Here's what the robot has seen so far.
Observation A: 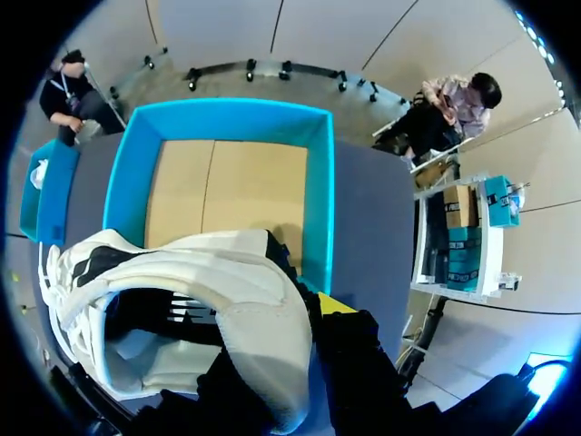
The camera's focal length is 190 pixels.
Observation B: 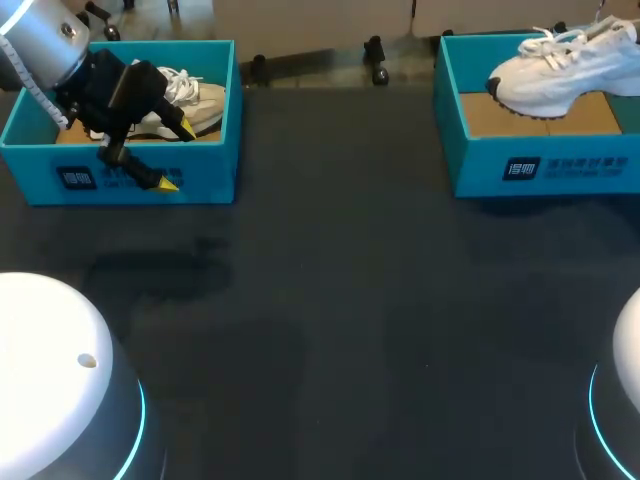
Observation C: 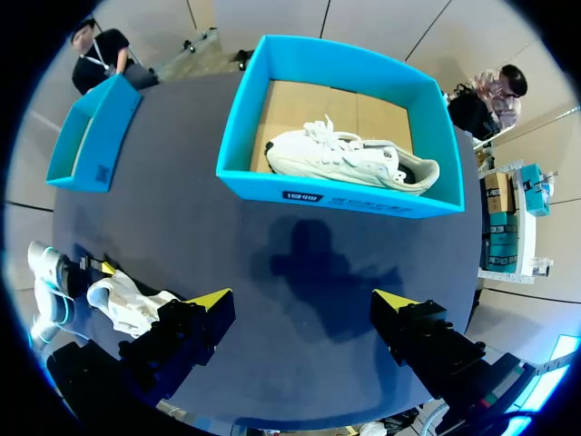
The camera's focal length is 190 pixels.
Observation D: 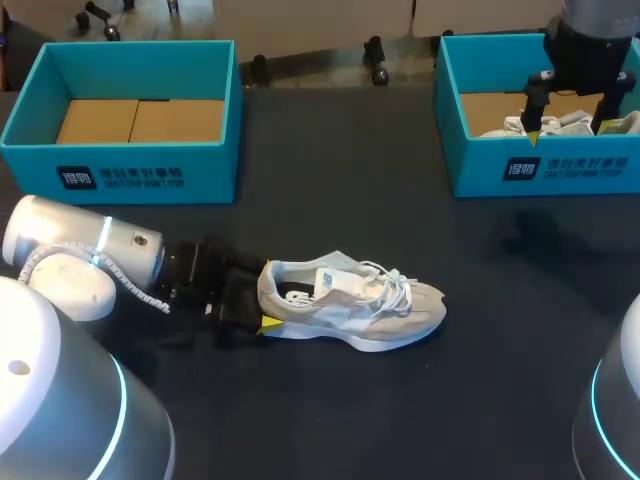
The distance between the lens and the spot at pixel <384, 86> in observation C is 33.0 centimetres.
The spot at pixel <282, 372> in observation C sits 32.0 centimetres from the camera.
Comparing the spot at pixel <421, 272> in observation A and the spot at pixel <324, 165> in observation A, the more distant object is the spot at pixel <421, 272> in observation A.
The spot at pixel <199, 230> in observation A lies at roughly 34.4 centimetres from the camera.
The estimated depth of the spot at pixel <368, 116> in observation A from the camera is 145.9 centimetres.
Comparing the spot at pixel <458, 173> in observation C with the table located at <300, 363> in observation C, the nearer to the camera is the spot at pixel <458, 173> in observation C.
